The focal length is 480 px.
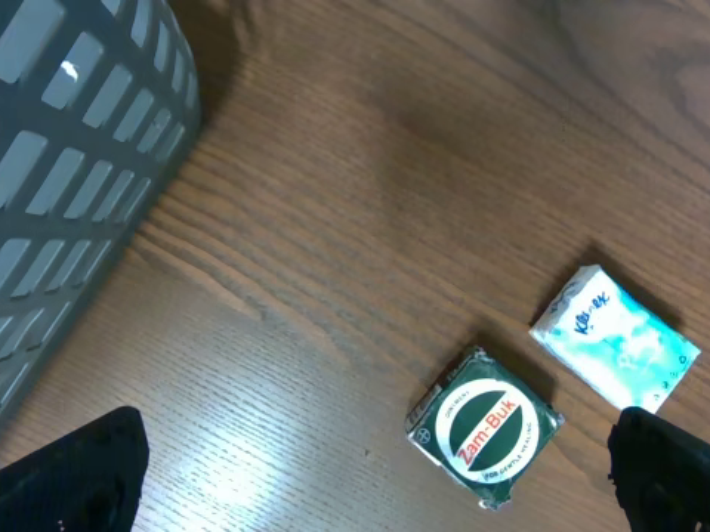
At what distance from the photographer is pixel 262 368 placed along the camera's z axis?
28.6cm

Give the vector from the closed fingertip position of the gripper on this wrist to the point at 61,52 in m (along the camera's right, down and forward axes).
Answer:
(-0.087, -0.095, 0.046)

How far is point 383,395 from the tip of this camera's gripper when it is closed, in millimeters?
195

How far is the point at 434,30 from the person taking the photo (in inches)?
11.42

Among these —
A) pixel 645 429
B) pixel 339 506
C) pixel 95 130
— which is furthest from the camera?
pixel 339 506

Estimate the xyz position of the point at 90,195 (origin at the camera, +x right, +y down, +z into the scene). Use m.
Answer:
(-0.113, -0.030, 0.210)

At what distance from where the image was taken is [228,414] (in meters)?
0.29

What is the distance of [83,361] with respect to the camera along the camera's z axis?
289 mm

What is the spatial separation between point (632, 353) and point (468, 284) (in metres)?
0.10

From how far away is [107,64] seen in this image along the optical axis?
164 mm

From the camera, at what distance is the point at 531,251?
0.28 metres

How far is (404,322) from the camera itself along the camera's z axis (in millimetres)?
285

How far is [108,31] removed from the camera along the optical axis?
15.5 cm

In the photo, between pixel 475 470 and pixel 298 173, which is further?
pixel 298 173

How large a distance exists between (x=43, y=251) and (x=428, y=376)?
203mm

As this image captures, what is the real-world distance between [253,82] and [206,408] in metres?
0.20

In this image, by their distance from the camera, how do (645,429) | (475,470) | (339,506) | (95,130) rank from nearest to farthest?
(645,429)
(95,130)
(475,470)
(339,506)

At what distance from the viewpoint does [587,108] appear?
0.940 feet

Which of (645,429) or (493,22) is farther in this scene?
(493,22)

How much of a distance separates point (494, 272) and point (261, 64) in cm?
18.9

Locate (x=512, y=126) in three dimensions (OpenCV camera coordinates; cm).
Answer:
(9.6, -8.5, 28.7)

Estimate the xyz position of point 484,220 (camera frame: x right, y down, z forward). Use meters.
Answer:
(0.078, -0.027, 0.286)

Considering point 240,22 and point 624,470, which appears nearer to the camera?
point 624,470

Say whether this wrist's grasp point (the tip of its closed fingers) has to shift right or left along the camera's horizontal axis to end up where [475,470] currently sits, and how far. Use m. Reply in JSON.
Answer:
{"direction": "right", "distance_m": 0.062}

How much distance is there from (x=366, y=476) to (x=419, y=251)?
5.40 inches

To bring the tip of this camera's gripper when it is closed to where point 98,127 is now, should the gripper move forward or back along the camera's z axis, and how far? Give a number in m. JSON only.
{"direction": "forward", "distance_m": 0.087}

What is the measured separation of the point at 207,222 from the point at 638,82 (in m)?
0.28
